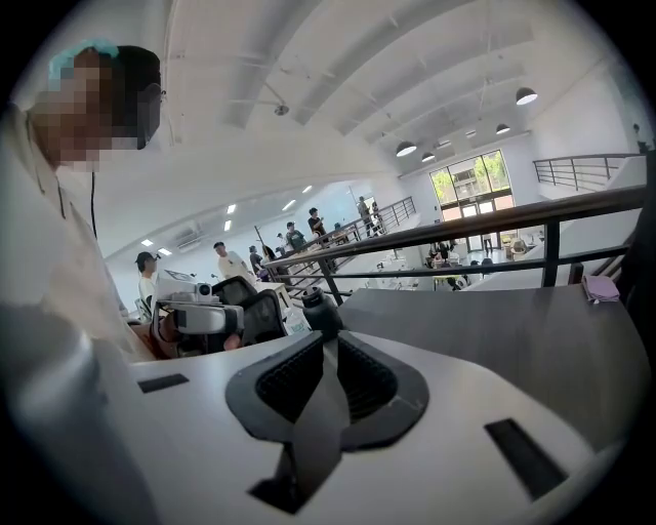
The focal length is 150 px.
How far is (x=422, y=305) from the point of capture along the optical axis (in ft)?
1.685

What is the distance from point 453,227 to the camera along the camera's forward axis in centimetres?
45.4

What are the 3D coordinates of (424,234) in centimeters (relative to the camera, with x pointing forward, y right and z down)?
(54.3, 37.1, -10.1)

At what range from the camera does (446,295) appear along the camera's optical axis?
1.601 ft

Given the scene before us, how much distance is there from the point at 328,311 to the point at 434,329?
1.171 feet

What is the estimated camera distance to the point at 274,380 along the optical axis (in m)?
0.062

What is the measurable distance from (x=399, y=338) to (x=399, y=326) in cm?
5.6

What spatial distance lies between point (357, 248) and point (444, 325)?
0.542 meters

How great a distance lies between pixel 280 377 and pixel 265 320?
80.1 cm

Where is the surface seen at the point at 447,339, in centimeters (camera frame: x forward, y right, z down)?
(34.5, 33.1, 22.4)

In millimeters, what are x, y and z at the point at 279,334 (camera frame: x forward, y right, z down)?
(826, -289, 432)

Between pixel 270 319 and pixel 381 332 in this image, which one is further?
pixel 270 319

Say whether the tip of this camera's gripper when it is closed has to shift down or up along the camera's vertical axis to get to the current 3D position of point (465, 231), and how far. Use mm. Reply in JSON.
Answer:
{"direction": "up", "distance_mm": 152}

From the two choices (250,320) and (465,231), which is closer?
(465,231)

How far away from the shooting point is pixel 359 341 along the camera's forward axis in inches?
3.55

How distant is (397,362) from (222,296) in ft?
2.393

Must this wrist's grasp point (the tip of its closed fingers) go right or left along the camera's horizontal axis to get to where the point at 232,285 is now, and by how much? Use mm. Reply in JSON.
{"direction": "left", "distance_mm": 425}

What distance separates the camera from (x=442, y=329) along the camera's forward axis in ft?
1.254

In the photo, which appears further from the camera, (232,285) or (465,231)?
(232,285)

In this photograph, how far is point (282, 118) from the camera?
1891 millimetres

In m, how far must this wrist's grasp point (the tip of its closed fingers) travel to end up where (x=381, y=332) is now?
0.476

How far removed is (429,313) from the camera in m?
0.463

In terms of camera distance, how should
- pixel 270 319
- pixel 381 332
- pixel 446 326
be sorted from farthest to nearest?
pixel 270 319 > pixel 381 332 > pixel 446 326

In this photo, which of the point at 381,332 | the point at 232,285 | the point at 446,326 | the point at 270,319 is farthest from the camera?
the point at 270,319

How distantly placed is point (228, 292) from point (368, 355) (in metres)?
0.715

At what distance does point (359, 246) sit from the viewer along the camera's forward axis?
80.5 cm

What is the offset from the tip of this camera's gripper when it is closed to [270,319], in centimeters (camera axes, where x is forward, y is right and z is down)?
(66.2, -30.8, 26.3)
